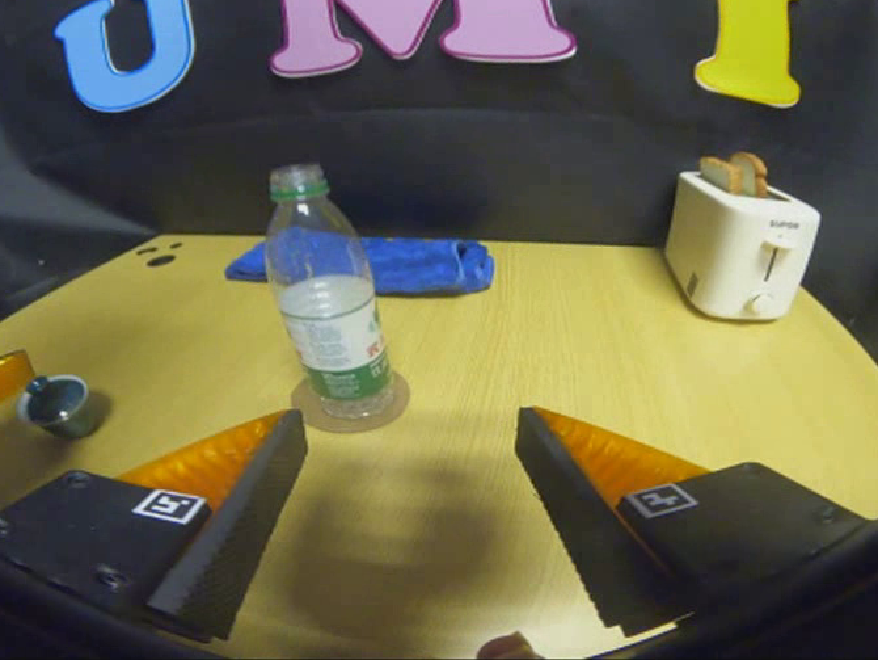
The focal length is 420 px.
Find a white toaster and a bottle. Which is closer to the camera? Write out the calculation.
White toaster: pixel (738, 240), depth ≈ 30.5 cm
Bottle: pixel (313, 247), depth ≈ 22.4 cm
Depths: 22.4 < 30.5
Closer to the camera: bottle
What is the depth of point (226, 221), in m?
0.701
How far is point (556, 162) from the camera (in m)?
0.491
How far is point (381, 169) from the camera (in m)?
0.552
